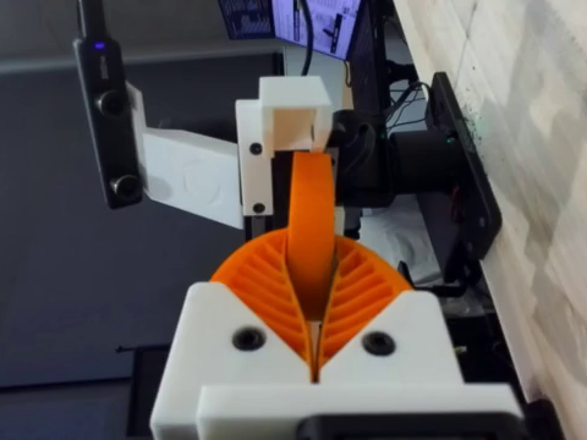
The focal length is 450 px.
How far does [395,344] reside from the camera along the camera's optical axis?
0.110m

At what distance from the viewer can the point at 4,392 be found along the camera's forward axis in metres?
2.764

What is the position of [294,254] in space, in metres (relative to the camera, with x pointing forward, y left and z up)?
(0.154, 0.000, -0.012)

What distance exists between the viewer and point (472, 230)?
0.418 metres

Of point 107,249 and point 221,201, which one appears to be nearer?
point 221,201

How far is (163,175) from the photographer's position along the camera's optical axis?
355 millimetres

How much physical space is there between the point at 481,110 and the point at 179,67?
4.624 m

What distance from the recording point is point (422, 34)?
1.885ft

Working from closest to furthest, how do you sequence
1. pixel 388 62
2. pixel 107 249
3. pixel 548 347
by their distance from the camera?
pixel 548 347, pixel 388 62, pixel 107 249

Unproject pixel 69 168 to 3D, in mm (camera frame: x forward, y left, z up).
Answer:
(3798, 1882, 438)

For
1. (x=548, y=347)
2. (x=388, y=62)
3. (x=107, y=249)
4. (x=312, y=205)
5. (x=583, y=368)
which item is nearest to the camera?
(x=312, y=205)

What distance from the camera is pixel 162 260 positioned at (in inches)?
128.35

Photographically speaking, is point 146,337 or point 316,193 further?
point 146,337

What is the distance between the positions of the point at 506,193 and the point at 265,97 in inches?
9.40

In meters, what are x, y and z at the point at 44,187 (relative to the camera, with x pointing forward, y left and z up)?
(3.682, 2.020, 0.265)

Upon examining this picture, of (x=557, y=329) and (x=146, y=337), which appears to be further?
(x=146, y=337)

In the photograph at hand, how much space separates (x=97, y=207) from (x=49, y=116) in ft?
4.099

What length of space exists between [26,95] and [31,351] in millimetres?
2628

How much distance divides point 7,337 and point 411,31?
3260mm

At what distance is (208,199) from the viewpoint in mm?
341

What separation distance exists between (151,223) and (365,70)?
8.811ft

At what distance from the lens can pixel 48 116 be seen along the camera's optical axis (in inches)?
163.42

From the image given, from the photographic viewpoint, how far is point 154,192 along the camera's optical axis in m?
0.366
